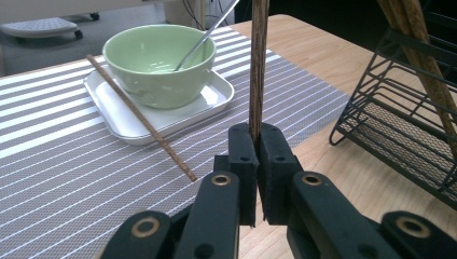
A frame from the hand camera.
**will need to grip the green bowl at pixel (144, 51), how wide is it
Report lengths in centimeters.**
10

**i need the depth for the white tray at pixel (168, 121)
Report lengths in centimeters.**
27

